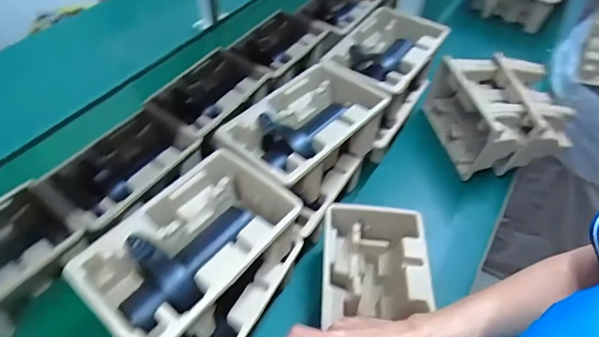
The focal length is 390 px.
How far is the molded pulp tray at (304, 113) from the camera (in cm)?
58.0
